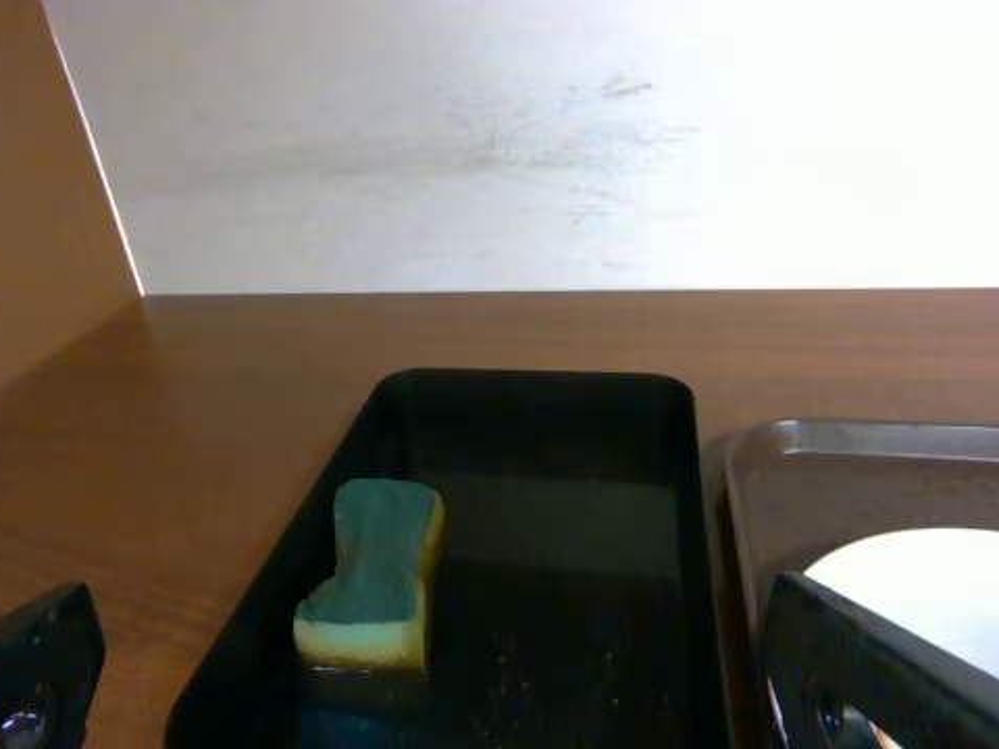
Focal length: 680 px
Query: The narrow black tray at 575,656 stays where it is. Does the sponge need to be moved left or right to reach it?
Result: Right.
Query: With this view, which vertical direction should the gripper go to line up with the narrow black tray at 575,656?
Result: Down.
